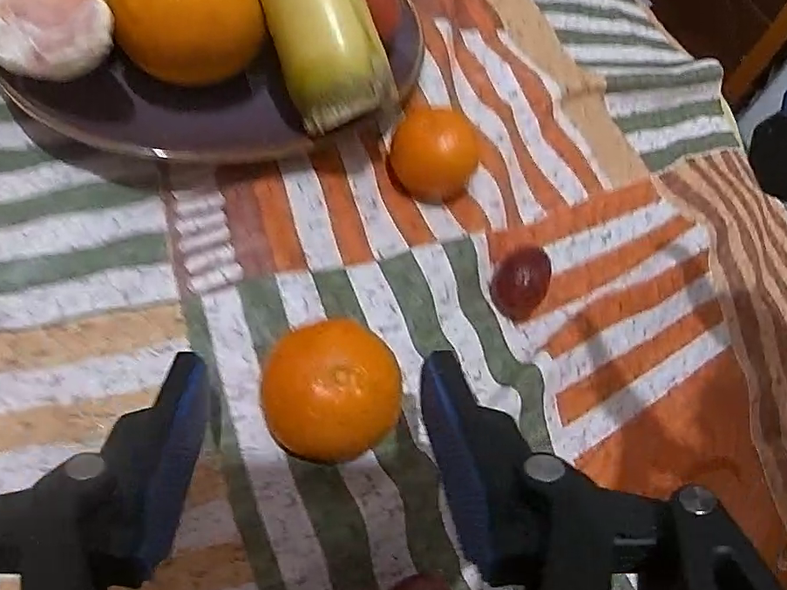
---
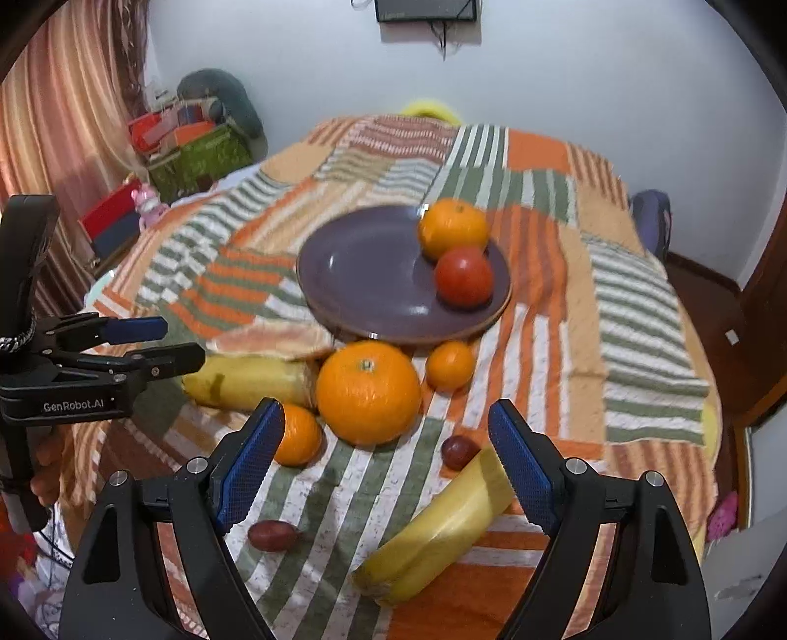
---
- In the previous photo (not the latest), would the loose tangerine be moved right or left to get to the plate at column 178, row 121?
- Left.
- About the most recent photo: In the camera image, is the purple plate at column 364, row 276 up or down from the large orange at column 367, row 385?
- Up.
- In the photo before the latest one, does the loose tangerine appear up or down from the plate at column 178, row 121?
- Down.
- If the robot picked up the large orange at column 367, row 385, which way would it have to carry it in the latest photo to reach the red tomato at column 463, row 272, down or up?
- Up.
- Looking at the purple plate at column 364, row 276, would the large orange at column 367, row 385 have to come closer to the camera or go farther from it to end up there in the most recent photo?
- Farther.
